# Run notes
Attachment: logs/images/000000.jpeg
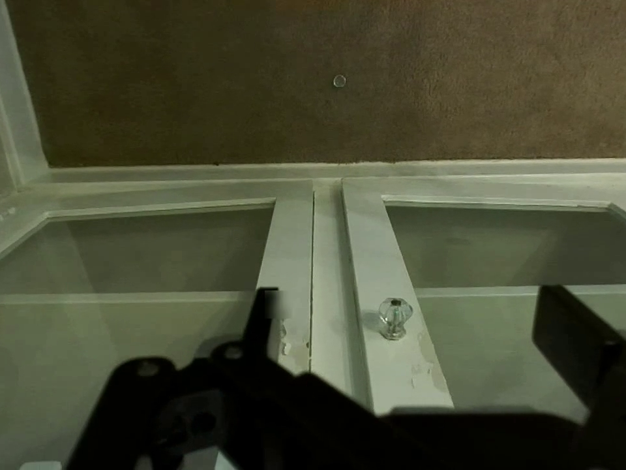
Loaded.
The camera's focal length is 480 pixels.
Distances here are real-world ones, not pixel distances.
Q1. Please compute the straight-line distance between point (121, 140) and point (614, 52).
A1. about 0.887 m

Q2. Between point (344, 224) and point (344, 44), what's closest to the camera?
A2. point (344, 224)

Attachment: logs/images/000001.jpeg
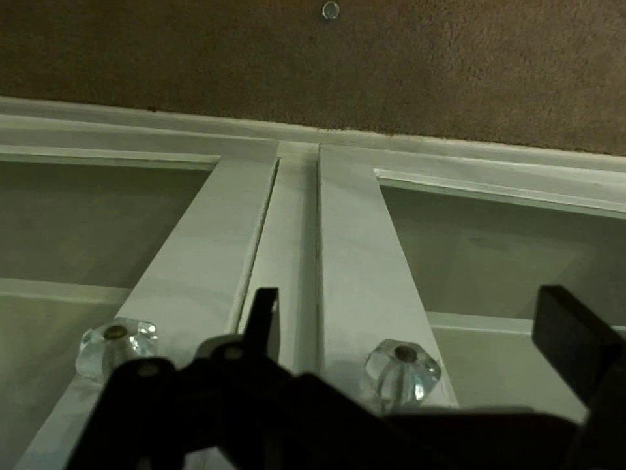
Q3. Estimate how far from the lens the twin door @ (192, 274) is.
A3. about 0.290 m

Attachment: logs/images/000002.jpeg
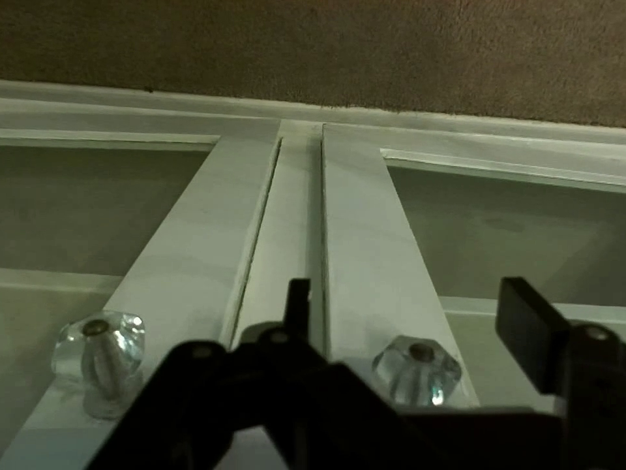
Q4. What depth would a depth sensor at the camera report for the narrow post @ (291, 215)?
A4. about 0.370 m

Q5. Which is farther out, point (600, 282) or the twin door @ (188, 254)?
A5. point (600, 282)

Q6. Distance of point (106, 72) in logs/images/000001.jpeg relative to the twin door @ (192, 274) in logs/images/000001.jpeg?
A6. about 0.481 m

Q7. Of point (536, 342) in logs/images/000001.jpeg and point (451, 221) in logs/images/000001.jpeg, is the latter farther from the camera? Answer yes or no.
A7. yes

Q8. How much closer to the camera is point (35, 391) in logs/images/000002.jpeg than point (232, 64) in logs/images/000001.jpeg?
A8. 0.294 m

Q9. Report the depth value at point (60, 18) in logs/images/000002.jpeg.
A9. about 0.607 m

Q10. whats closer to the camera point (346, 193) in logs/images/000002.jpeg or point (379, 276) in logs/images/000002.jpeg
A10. point (379, 276) in logs/images/000002.jpeg

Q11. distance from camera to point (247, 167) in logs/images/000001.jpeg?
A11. about 0.489 m

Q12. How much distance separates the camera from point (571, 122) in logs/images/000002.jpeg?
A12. about 0.660 m

